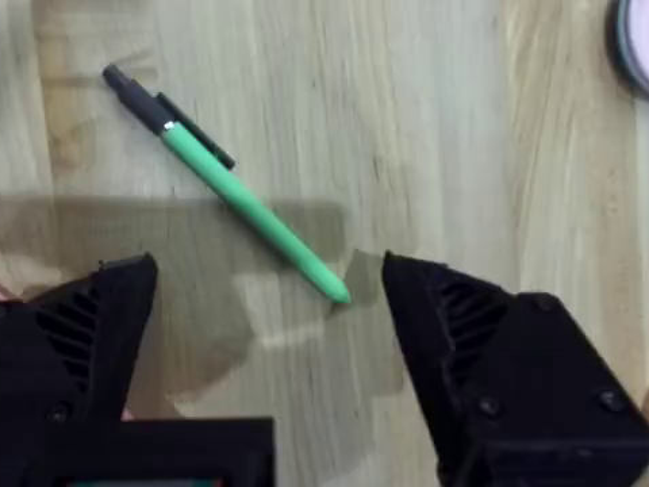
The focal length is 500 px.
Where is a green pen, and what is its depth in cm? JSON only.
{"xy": [157, 112], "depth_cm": 19.9}
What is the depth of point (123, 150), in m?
0.20
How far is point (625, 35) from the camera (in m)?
0.27
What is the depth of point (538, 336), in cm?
12.8
